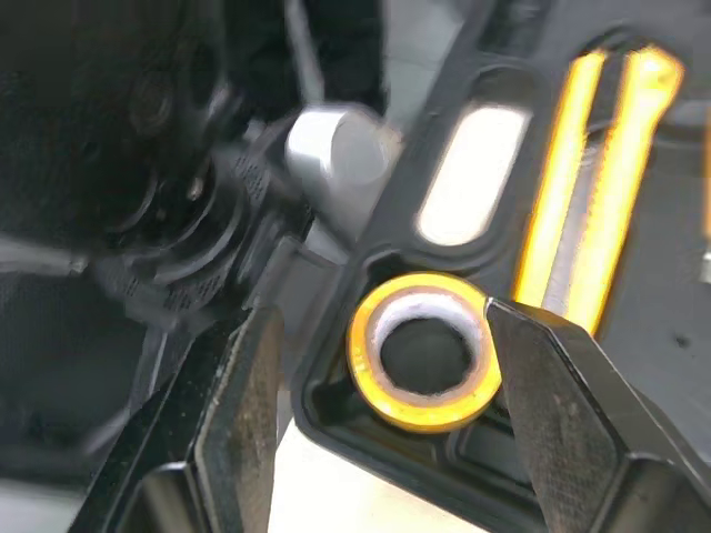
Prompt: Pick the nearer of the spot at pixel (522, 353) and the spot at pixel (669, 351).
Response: the spot at pixel (522, 353)

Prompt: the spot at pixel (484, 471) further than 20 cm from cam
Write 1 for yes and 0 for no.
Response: 0

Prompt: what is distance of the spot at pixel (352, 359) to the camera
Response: approx. 13.4 cm

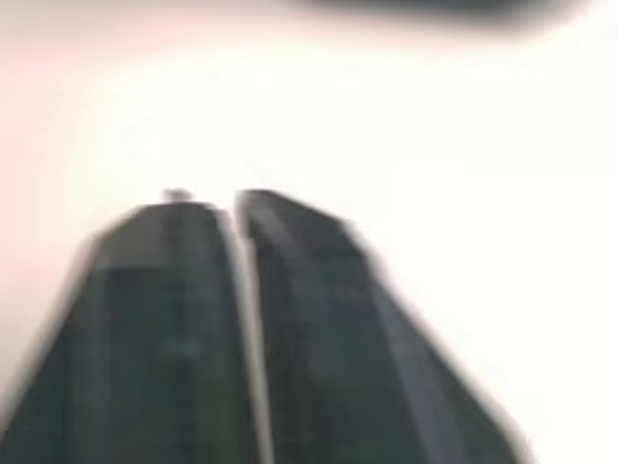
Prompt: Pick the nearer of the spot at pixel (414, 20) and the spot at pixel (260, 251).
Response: the spot at pixel (260, 251)

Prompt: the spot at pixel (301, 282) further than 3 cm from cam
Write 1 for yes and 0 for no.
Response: 1

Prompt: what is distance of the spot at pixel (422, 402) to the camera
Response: approx. 7.0 cm

